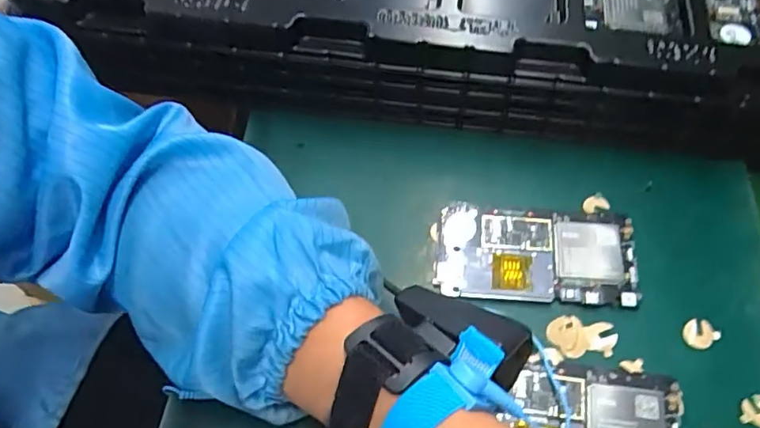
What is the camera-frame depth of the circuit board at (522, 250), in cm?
35.3
